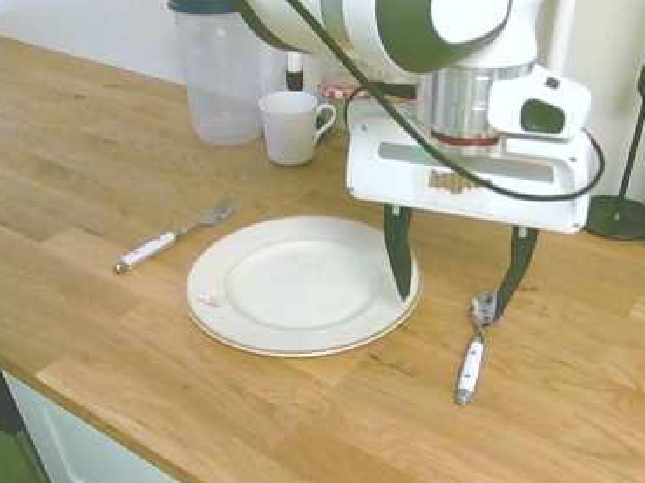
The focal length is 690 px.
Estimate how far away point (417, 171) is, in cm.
55.3
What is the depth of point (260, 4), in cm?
44.8
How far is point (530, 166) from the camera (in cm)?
51.8
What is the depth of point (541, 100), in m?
0.474
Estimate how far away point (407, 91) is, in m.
0.535
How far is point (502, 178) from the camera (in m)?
0.529
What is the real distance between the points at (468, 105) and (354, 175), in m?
0.126
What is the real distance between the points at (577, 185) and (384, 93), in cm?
16.6
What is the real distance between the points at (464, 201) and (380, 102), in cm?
10.3
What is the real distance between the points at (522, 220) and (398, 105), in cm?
13.3
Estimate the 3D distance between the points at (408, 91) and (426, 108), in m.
0.039
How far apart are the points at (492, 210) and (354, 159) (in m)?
0.120
